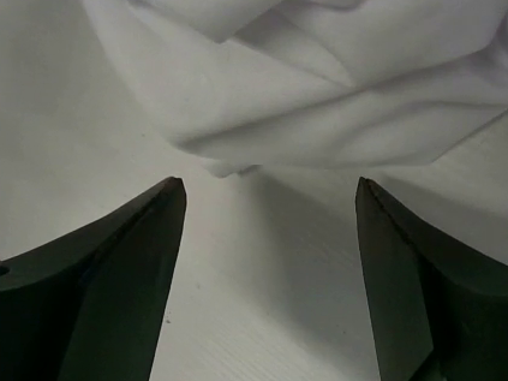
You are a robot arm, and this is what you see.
The left-right offset of the white cloth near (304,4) with respect to the end effector is 9 millimetres to the right.
